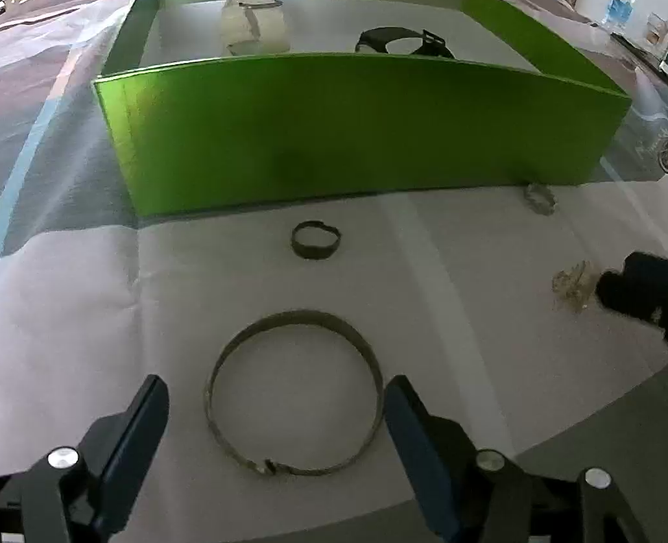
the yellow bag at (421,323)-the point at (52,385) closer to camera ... No yellow bag visible
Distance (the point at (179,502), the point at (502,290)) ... 15.4 cm
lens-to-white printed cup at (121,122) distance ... Not visible
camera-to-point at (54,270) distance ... 14.1 cm
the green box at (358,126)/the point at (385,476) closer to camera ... The point at (385,476)
